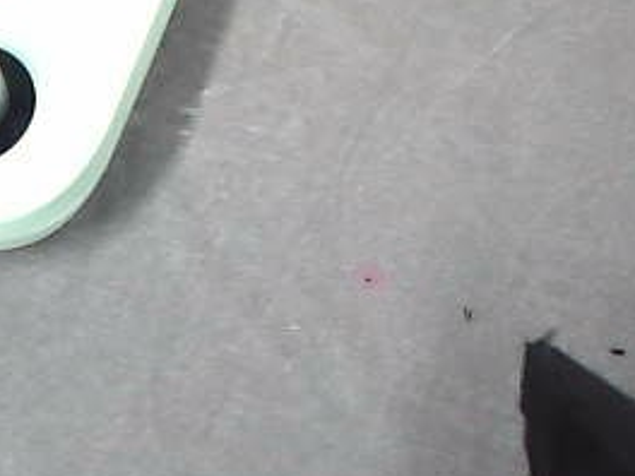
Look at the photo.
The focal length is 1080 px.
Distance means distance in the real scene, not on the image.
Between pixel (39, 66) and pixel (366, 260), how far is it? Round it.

0.14 metres

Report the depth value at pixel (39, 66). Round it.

0.36 metres

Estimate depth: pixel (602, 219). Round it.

0.42 metres

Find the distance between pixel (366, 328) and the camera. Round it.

0.39 metres

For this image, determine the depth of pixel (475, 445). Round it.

0.38 metres

